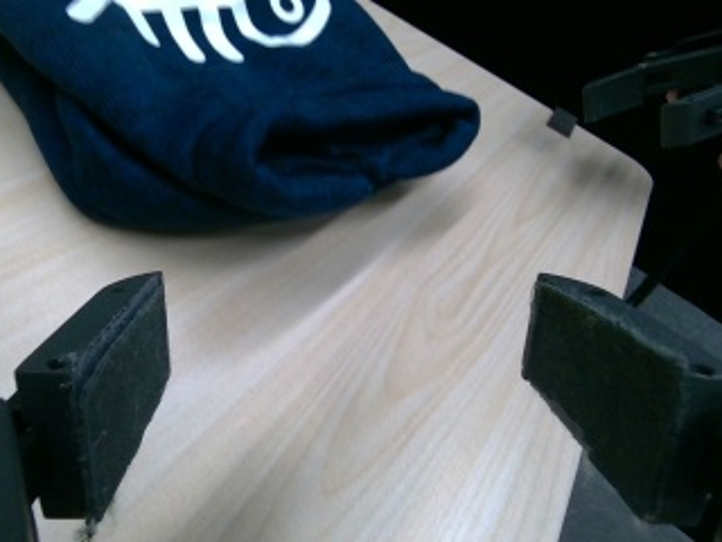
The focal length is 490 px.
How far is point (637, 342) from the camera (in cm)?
6.8
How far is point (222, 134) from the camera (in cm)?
15.8
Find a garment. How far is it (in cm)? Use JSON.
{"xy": [244, 125], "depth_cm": 15.6}
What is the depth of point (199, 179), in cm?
16.6
